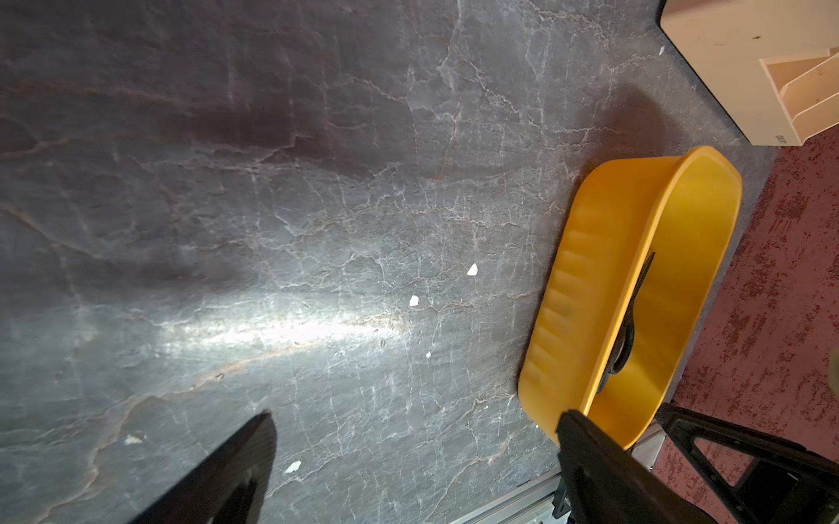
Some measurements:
(1) Would the gripper still be short of the yellow storage box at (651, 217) after advancing 5 cm in the direction it points? (Y/N)
Solution: Y
(2) For a straight-on approach to the yellow storage box, what lateral and vertical repositioning does the gripper need first? No need to be exact.
Solution: 14 cm to the right; 3 cm up
